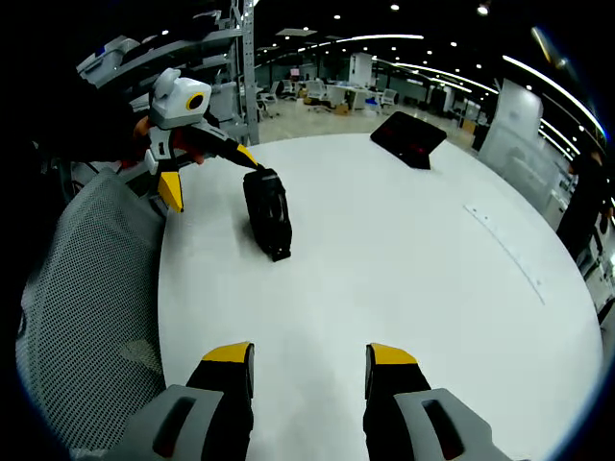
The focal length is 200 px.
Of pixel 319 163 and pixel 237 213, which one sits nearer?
pixel 237 213

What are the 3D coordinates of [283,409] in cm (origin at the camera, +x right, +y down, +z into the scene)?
(-2.3, 15.0, 13.8)

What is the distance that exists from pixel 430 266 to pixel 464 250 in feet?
0.32

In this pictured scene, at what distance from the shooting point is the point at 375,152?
509 mm

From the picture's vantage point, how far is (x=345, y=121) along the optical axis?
122.95 inches

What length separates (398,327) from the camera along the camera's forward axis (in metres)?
0.20

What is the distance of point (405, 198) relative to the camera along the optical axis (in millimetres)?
357

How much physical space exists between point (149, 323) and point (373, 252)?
324mm

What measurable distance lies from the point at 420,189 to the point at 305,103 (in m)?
4.76

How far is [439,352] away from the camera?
0.555ft

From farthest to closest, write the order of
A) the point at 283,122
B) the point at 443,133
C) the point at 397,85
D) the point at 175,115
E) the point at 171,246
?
1. the point at 397,85
2. the point at 283,122
3. the point at 443,133
4. the point at 171,246
5. the point at 175,115

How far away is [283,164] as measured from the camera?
43.1 cm

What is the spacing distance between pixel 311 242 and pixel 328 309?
9.9 centimetres

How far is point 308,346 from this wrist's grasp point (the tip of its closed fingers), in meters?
0.07

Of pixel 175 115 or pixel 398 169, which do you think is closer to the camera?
pixel 175 115

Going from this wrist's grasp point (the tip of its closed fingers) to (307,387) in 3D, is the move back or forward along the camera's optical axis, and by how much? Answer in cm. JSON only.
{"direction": "forward", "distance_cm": 2.9}

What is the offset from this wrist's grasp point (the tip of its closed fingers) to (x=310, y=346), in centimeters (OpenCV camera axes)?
(-0.3, 4.0, 5.8)

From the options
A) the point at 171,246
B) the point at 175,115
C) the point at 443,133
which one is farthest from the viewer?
the point at 443,133

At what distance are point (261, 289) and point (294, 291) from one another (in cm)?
3.8

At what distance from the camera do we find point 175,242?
10.86 inches

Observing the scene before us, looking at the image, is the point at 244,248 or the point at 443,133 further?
the point at 443,133

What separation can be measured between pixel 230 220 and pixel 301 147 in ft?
1.04

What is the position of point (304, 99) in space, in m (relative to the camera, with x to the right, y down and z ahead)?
(-0.126, -3.392, 3.916)

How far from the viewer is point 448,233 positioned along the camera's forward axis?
0.973ft

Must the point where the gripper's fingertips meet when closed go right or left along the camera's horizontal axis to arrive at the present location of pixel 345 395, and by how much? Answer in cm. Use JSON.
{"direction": "right", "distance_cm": 2.9}

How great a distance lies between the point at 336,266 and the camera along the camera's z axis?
0.821ft

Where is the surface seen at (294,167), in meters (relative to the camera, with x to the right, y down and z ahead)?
(-0.033, -0.165, 0.421)
